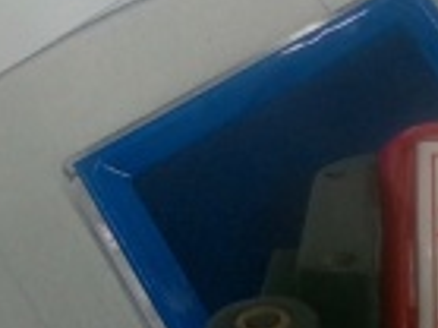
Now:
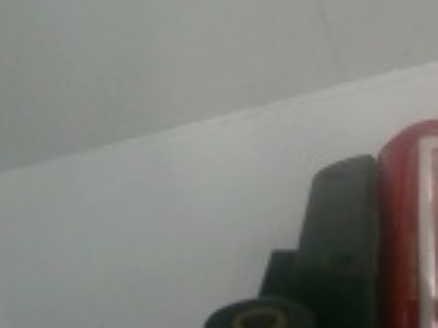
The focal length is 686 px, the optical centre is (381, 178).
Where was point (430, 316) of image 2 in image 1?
moved
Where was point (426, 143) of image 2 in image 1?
moved
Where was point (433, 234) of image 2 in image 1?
moved
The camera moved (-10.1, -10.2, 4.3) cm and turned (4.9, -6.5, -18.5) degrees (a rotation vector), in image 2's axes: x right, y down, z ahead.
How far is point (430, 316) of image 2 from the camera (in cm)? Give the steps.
In image 1: it moved, so can't triangulate
Depth ≈ 8.7 cm
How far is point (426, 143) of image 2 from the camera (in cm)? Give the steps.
In image 1: it moved, so can't triangulate
Depth ≈ 9.6 cm
